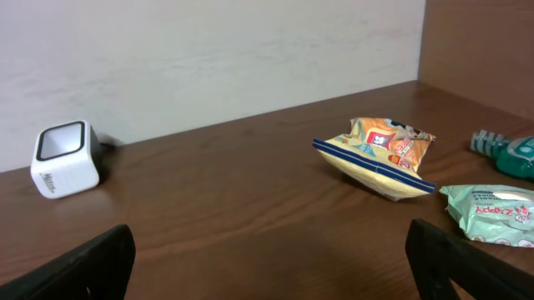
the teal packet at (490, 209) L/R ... right
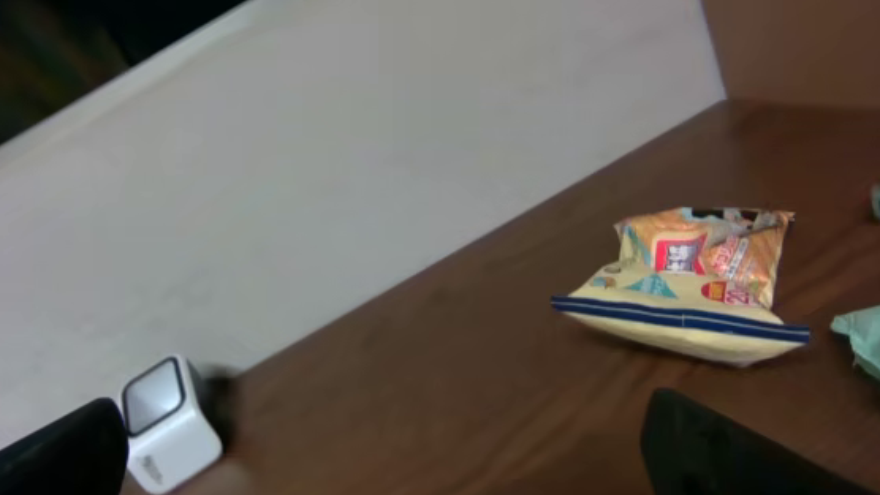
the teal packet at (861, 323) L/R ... right
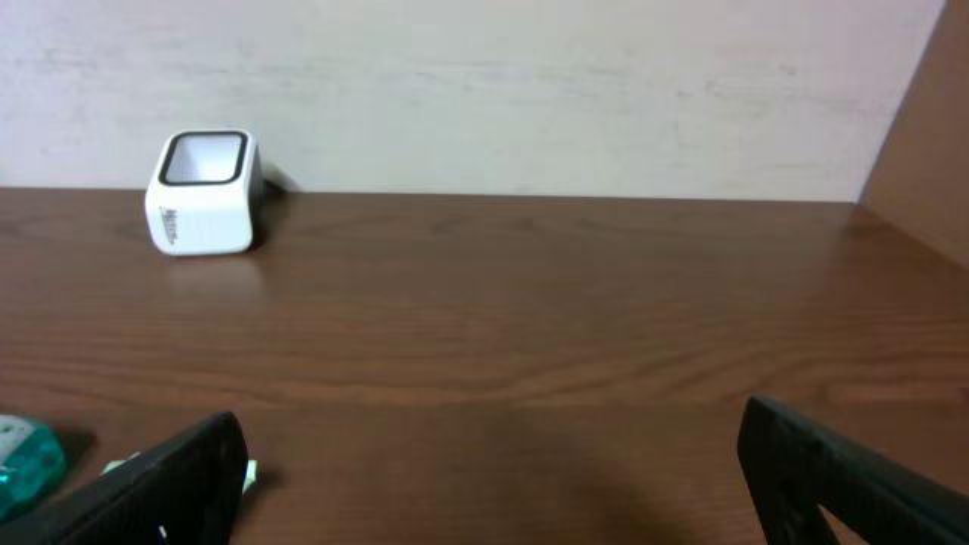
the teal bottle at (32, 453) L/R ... left
